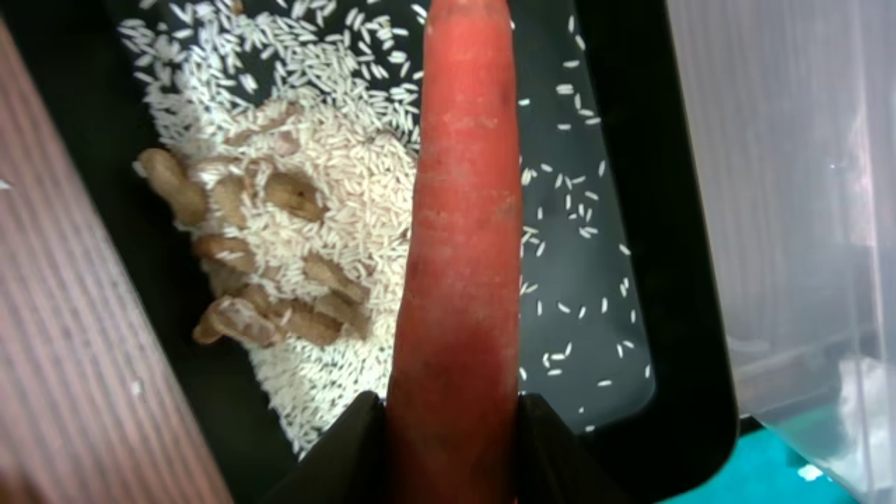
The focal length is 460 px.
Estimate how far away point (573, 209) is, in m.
0.19
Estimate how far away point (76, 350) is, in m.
0.18
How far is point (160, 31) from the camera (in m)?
0.16
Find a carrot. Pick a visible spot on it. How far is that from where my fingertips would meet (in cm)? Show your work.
Where the fingertips would meet: pixel (444, 414), depth: about 9.5 cm
Carrot: pixel (452, 384), depth: about 8.1 cm
Forward = object depth - fingertip depth = 8.1 - 9.5 = -1.4 cm
Right of the fingertips: about 0.2 cm
Down from the fingertips: about -1.0 cm
Total distance = sqrt(forward^2 + right^2 + down^2) = sqrt((-1.4)^2 + 0.2^2 + (-1.0)^2) = 1.7 cm
